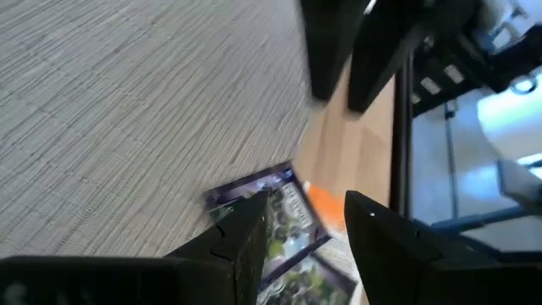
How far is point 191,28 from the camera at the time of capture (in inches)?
7.86

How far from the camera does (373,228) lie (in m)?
0.08

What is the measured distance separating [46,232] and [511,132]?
2.98 m

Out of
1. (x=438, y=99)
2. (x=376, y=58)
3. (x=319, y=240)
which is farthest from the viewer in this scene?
(x=438, y=99)

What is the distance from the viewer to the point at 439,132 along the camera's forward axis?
194.8 cm

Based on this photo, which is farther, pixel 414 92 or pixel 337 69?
pixel 414 92

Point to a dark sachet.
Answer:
(271, 211)

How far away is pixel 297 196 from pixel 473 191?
7.467 feet

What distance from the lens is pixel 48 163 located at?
0.422 feet

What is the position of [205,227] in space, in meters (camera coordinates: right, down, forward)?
(-0.018, 0.019, 0.071)

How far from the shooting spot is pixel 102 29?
0.16m

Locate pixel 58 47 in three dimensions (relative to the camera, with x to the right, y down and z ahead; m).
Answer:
(-0.117, -0.059, 0.147)

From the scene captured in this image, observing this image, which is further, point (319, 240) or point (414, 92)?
point (414, 92)

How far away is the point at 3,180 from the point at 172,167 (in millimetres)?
72

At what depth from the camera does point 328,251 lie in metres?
0.19

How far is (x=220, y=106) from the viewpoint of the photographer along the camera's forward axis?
19.1cm

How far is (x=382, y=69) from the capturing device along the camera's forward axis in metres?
0.16

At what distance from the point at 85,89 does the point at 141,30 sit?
5.6cm
